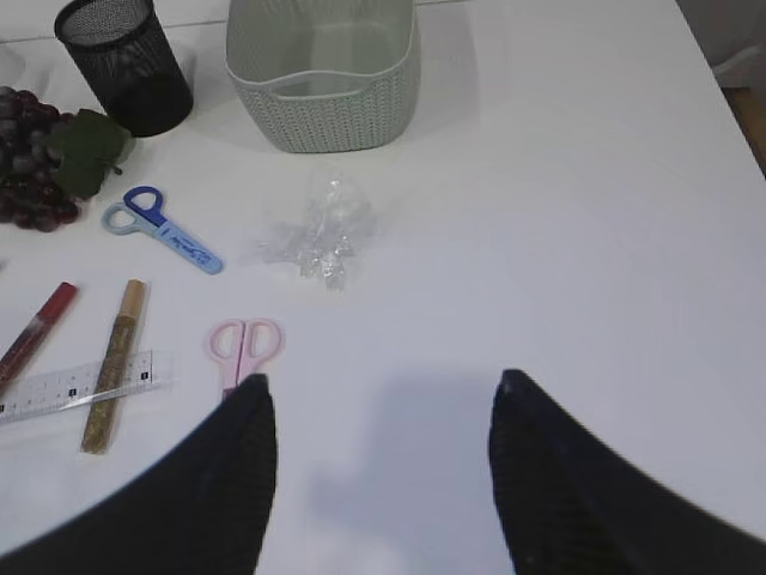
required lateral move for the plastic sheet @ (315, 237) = Left.
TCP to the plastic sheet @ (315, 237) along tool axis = 13.7in.
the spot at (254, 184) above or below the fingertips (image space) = Above.
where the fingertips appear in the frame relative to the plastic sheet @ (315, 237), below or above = Below.
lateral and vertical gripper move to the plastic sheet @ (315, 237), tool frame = Left by 1.8in and down by 4.1in.
